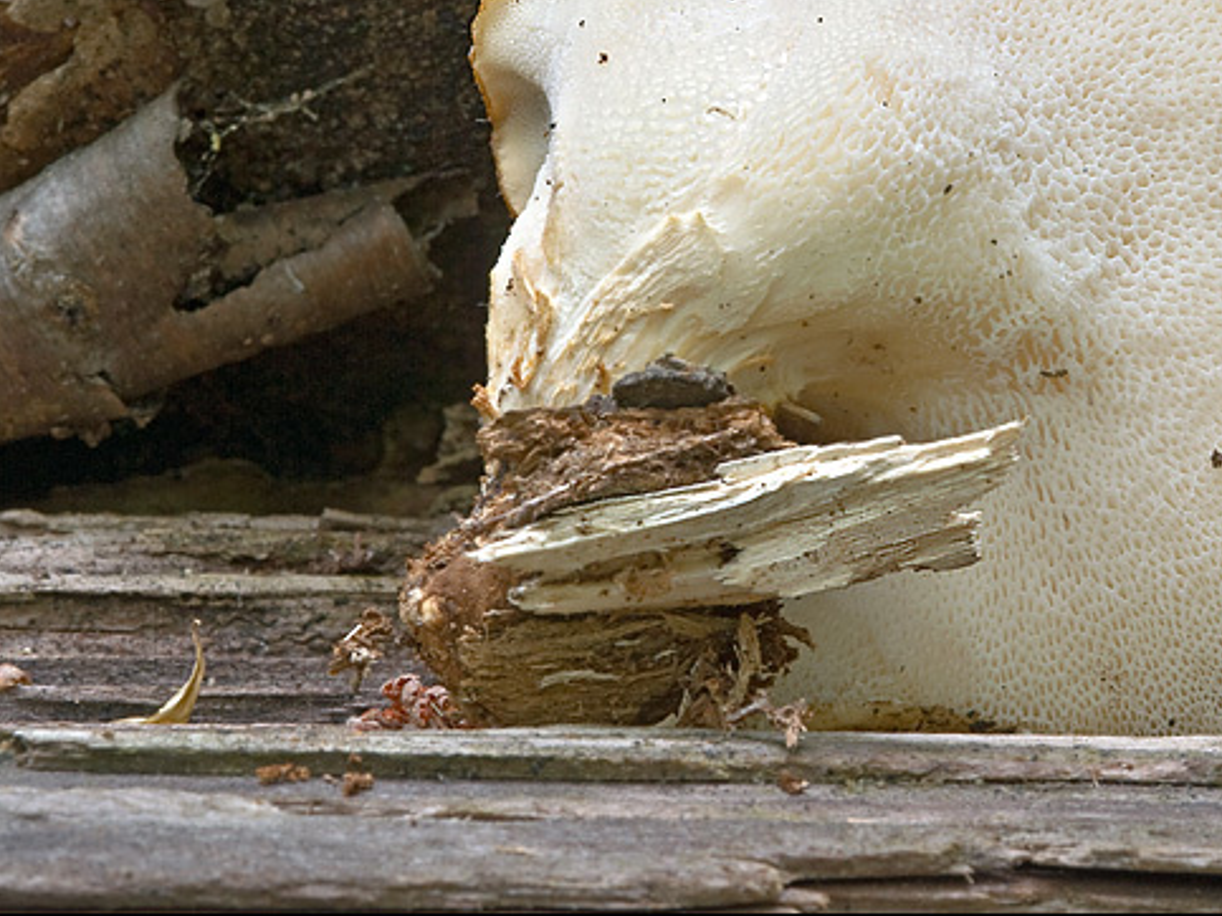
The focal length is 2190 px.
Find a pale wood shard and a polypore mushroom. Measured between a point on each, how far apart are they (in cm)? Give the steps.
Pale wood shard: pixel (669, 555), depth ~ 23.9 cm
Polypore mushroom: pixel (1066, 234), depth ~ 26.2 cm
Difference in the image plane ~ 5.8 cm
Depth difference = 26.2 - 23.9 = 2.3 cm
Total distance = sqrt(difference in the image plane**2 + depth difference**2) = sqrt(5.8**2 + 2.3**2) = 6.2 cm
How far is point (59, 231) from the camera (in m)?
0.324
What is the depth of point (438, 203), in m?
0.342
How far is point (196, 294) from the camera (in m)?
0.330
